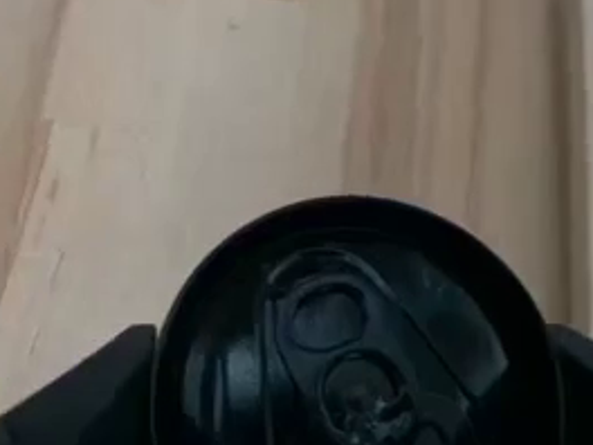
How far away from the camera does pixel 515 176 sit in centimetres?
27.7

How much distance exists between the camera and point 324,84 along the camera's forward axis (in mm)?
281

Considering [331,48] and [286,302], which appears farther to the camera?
[331,48]

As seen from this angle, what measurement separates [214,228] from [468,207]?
0.094m

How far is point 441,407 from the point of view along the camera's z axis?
0.093 m

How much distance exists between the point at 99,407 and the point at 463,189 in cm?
21.6

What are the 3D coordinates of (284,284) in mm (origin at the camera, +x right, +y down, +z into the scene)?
(-2, 8, 97)

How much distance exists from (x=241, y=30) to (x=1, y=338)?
145mm

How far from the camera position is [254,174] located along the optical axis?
0.267m

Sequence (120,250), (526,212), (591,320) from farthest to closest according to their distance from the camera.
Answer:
1. (526,212)
2. (120,250)
3. (591,320)

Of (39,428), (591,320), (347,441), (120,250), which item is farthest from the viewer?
(120,250)

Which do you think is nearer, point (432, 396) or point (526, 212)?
point (432, 396)

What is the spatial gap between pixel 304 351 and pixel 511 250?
0.189 m

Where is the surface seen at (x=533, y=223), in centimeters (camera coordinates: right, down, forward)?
(8.9, 0.1, 27.2)

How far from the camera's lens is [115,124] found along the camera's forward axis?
26.7 centimetres

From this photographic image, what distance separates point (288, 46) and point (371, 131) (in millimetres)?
47

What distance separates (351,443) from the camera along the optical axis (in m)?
0.091

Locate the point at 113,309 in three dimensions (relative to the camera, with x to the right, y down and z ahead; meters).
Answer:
(-0.062, 0.030, 0.246)

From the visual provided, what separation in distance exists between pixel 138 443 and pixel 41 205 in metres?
0.185

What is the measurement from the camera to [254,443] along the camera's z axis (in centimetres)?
9.1

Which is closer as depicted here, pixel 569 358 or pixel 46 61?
pixel 569 358

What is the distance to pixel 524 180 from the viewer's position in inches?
10.91

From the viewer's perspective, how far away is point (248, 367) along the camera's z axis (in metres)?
0.094
